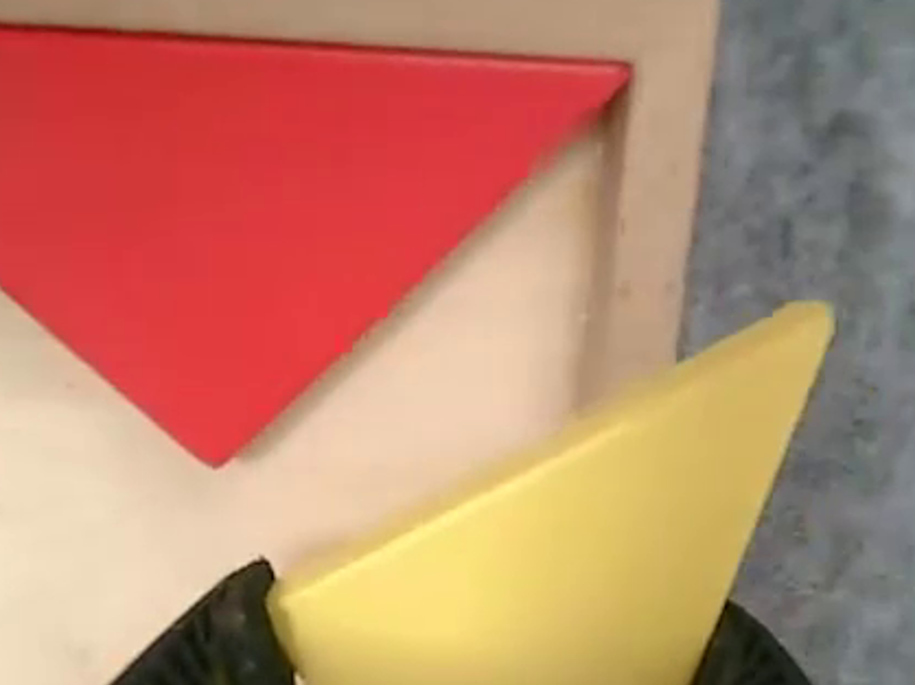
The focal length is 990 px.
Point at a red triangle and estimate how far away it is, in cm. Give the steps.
Position in the image: (206, 211)
Edges: (151, 417), (174, 37)
Size in the image = sqrt((174 - 151)^2 + (417 - 37)^2) = 381 px
Physical size: about 4.5 cm
Depth = focal length * physical size / size in the image = 990 * 4.5 / 381 = 11.7 cm
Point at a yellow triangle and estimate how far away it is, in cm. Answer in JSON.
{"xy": [502, 648], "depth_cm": 10.9}
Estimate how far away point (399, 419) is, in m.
0.14
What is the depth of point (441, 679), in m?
0.11
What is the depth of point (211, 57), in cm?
11.5
